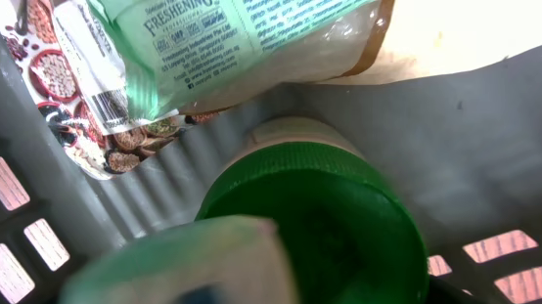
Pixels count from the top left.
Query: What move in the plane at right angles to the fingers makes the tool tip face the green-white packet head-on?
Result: Left by 1.8 cm, up by 6.6 cm.
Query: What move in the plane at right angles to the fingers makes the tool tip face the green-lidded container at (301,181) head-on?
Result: Right by 1.2 cm, up by 3.7 cm.
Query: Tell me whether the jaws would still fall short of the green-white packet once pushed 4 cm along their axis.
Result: No.
